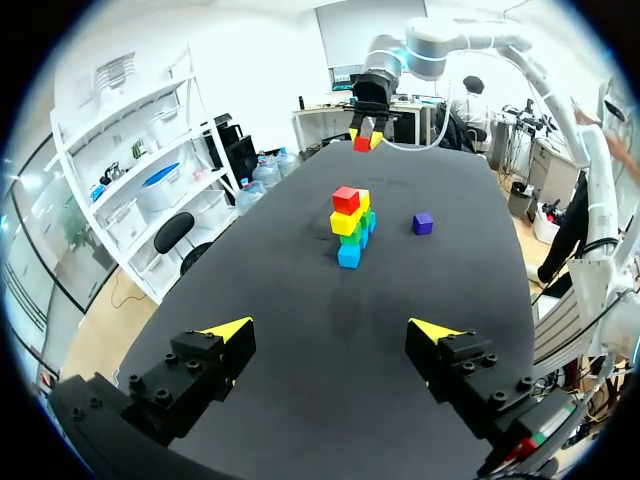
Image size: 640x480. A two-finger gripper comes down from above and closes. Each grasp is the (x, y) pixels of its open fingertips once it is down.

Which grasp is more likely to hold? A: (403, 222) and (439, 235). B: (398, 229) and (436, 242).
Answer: A

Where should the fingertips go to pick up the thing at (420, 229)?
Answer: [[409, 229], [433, 225]]

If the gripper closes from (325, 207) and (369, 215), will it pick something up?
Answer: Yes

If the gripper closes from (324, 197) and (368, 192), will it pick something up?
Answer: No

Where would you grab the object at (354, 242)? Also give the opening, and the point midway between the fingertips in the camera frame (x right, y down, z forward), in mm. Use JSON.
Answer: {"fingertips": [[328, 205], [372, 206]], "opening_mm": 73, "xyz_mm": [33, -62, 334]}

